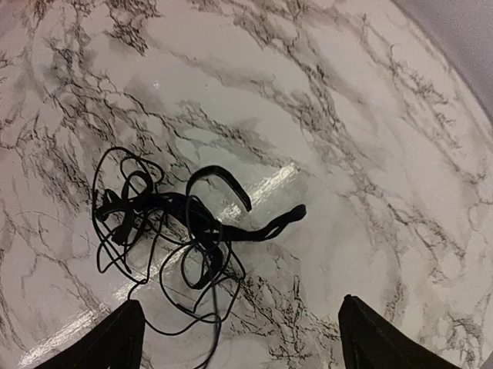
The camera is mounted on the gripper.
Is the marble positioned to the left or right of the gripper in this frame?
right

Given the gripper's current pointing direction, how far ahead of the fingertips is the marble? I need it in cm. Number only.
18.0

